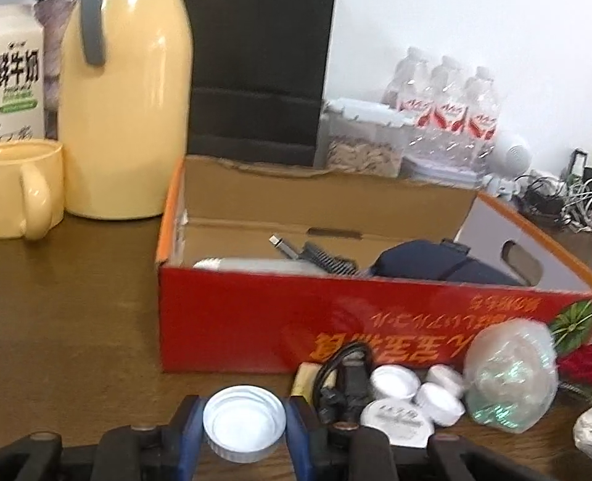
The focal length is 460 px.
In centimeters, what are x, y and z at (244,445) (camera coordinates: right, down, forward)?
(-1.5, 6.1, 12.8)

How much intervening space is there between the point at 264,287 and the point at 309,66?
1.333ft

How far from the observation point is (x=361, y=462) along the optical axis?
85 millimetres

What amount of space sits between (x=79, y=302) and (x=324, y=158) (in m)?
0.42

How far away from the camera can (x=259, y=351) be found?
254mm

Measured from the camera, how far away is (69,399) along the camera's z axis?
0.22 metres

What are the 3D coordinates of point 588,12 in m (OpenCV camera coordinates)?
(0.587, -0.464, 0.694)

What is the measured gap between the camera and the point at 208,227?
0.45 metres

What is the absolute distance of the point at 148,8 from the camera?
38.5 cm

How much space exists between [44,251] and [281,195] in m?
0.23

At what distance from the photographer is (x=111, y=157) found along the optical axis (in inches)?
16.45

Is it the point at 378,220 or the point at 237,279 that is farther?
the point at 378,220

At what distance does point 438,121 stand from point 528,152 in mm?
183

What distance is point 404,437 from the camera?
8.73 inches

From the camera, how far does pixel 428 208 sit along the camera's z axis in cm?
49.6

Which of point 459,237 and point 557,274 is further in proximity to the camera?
point 459,237

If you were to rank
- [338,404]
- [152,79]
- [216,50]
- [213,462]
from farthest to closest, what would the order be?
[216,50] > [152,79] > [338,404] > [213,462]
